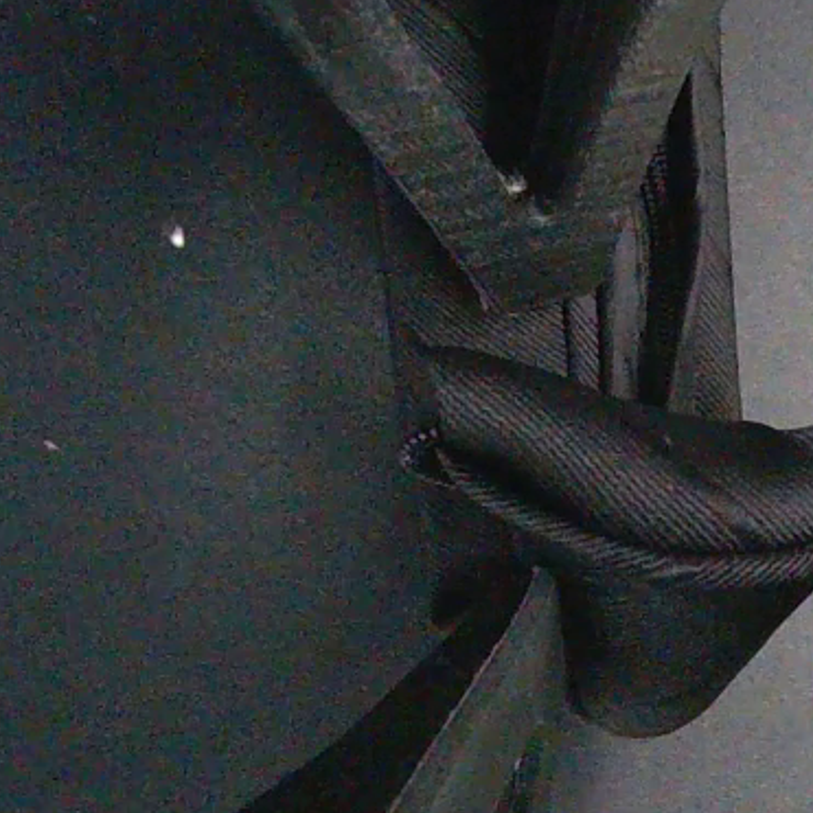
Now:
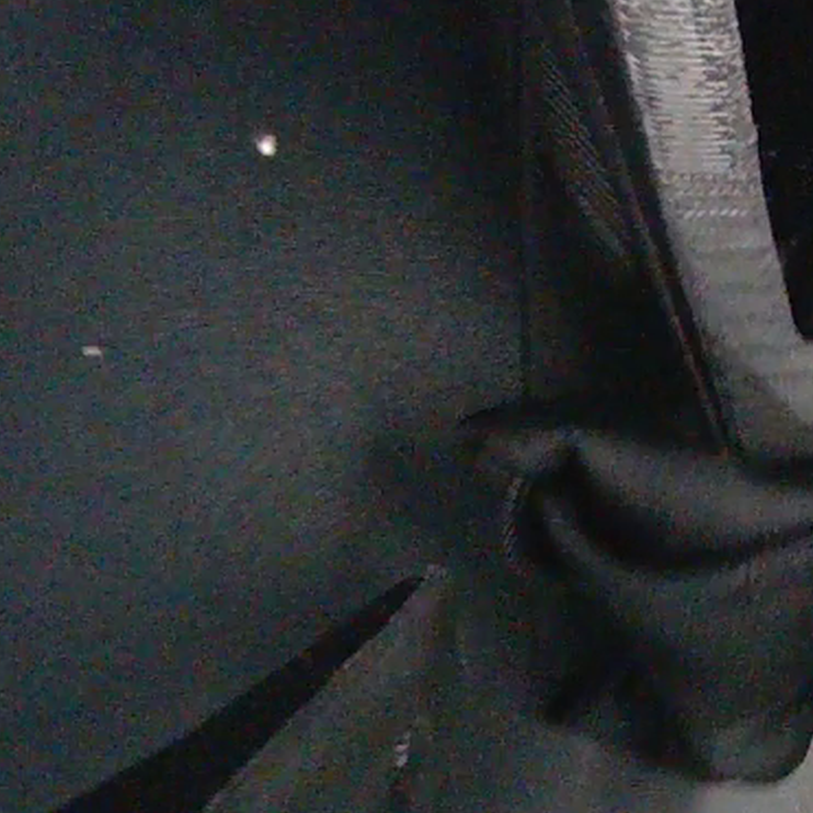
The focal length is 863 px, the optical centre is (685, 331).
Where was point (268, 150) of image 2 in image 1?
[179, 241]
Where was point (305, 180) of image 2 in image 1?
[218, 263]
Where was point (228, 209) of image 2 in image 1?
[153, 298]
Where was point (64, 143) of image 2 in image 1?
[1, 261]
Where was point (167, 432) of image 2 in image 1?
[128, 502]
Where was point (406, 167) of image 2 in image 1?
[307, 237]
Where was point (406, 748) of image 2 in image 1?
on the gripper
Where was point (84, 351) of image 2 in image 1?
[46, 441]
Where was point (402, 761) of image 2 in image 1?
on the gripper
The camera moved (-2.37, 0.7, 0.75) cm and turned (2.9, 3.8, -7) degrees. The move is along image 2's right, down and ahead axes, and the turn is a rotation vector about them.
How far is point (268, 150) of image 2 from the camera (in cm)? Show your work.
In image 1: (179, 241)
Lens distortion: small
With the camera's turn undone = (179, 241) rotated by (-2.9, -3.8, 7) degrees = (115, 215)
Shift in x = 115 - 268 = -153 px
Pixels from centre = 115 - 685 = -570 px
Depth = (focal length · move right - pixels from centre · move ahead) / shift = (863 · (-2.37) - (-570) · 0.75) / (-153) = (-2045.31 - (-427.5)) / (-153) = -1617.81 / (-153) = 10.6 cm
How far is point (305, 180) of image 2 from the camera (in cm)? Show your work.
In image 1: (218, 263)
Lens distortion: small
With the camera's turn undone = (218, 263) rotated by (-2.9, -3.8, 7) degrees = (153, 243)
Shift in x = 153 - 305 = -152 px
Pixels from centre = 153 - 685 = -532 px
Depth = (focal length · move right - pixels from centre · move ahead) / shift = (863 · (-2.37) - (-532) · 0.75) / (-152) = (-2045.31 - (-399)) / (-152) = -1646.31 / (-152) = 10.8 cm
